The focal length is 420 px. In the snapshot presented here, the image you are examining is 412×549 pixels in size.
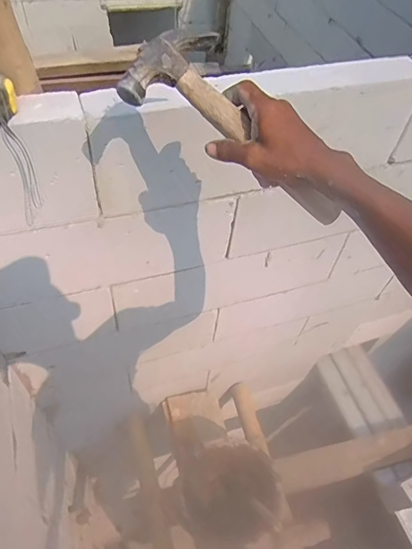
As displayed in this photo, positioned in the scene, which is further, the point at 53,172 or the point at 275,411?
the point at 275,411

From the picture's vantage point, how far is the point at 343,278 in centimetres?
173.3

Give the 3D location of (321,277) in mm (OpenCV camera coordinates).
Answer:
(320, 8, 1165)

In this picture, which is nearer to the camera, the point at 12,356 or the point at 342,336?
the point at 12,356

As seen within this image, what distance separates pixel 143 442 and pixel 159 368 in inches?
11.49

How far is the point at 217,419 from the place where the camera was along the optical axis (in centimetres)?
145.5

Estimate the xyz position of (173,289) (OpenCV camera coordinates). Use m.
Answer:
(-0.077, 0.034, 0.994)

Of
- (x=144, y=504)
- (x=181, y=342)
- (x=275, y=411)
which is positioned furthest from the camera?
(x=275, y=411)

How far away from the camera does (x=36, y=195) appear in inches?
26.42

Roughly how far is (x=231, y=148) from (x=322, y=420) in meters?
2.130

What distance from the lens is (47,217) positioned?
0.710 metres

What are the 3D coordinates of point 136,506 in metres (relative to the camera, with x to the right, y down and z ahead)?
(-0.252, 0.848, 1.537)

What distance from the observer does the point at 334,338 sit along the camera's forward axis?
171.1 centimetres

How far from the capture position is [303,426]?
7.697 ft

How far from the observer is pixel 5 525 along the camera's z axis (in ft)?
2.356

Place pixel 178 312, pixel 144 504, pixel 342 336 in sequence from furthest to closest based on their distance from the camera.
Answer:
pixel 342 336 → pixel 144 504 → pixel 178 312

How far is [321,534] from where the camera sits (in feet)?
4.342

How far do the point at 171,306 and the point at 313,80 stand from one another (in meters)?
0.597

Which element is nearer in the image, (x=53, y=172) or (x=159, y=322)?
(x=53, y=172)

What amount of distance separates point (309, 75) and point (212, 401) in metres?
1.126

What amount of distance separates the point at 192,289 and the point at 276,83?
49.2 cm

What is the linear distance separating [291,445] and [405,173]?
1.871 m

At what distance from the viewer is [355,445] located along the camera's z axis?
1666 mm
